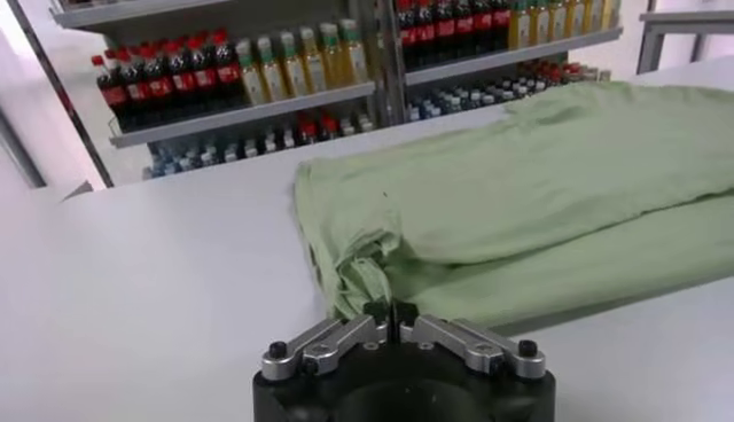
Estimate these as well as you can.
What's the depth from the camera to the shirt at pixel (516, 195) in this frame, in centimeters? 34.6 cm
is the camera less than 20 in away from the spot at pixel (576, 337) yes
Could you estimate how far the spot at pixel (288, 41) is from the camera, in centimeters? 122.4 cm
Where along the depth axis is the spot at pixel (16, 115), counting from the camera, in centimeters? 171.1 cm
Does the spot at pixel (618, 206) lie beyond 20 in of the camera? no
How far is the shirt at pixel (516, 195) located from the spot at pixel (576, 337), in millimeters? 155 mm
